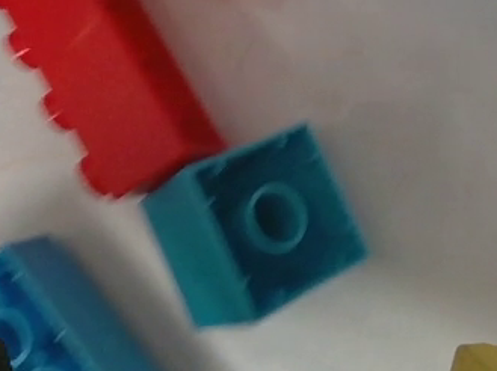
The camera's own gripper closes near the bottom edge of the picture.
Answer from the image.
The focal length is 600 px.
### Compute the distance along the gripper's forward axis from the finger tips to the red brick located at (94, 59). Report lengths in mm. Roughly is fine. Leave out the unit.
43

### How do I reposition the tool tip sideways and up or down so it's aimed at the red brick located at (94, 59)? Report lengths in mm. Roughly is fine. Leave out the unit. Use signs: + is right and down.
(-26, -37)

